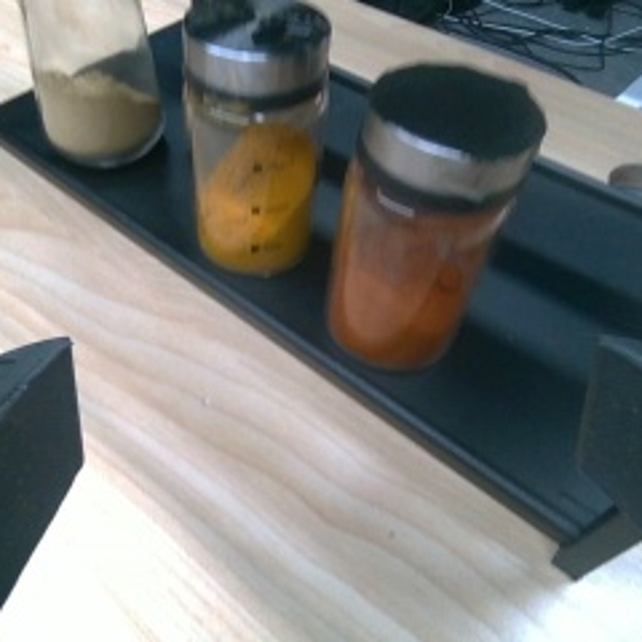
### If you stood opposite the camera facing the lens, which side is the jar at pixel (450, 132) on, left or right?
left

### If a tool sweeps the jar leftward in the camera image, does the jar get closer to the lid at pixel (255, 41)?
yes

